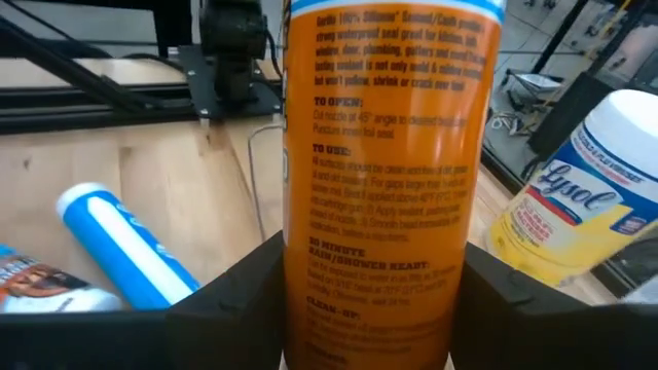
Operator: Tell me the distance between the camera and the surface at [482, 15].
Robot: About 6.0 centimetres.
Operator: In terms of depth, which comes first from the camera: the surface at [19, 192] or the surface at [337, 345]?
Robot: The surface at [337, 345].
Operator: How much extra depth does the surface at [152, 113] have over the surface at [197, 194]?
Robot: About 6.1 centimetres.
